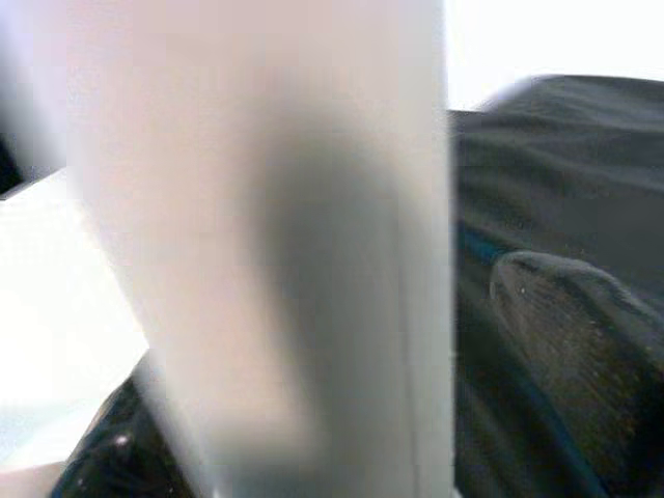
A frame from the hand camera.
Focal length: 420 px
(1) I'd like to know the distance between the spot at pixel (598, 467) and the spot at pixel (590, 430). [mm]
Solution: 6 millimeters.
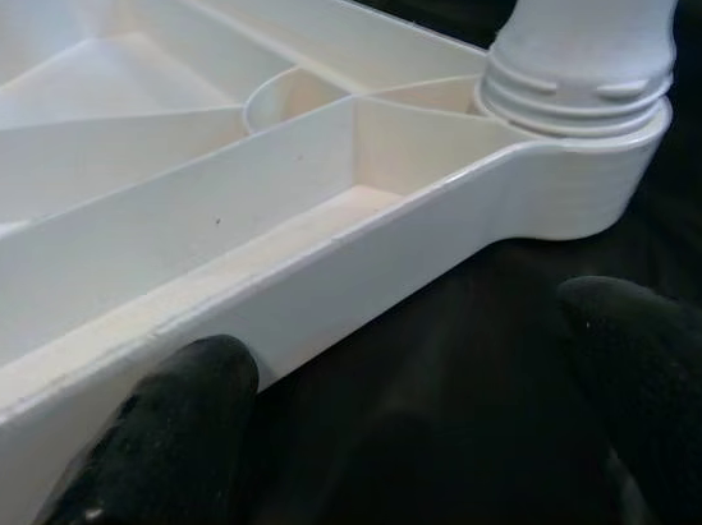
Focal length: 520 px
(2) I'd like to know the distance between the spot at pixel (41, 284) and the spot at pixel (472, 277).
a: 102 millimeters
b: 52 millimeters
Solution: a
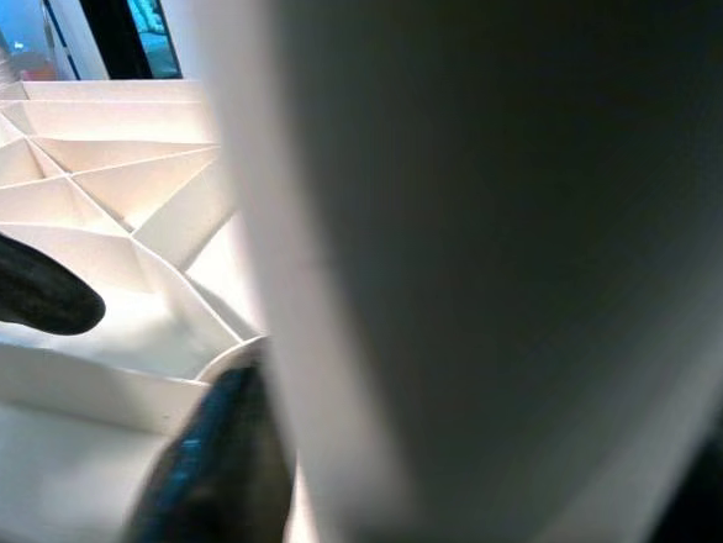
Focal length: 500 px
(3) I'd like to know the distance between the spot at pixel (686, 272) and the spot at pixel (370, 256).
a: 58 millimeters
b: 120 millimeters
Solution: a
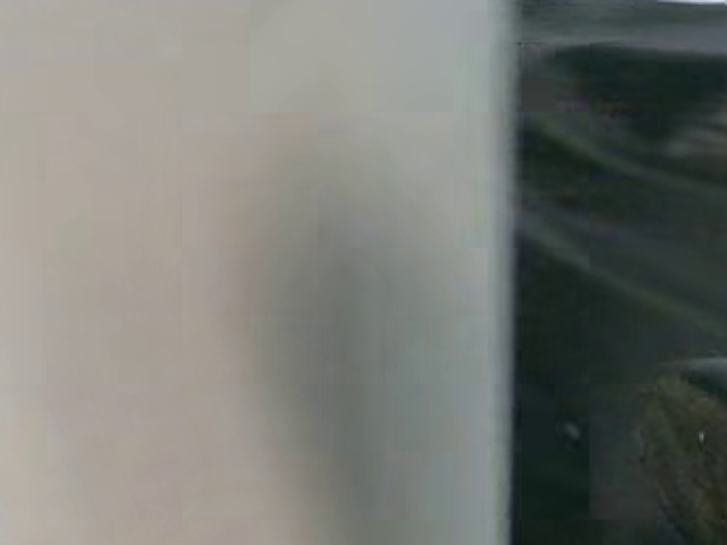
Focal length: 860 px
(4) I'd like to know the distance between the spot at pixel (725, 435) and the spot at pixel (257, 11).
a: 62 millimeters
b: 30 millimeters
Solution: a
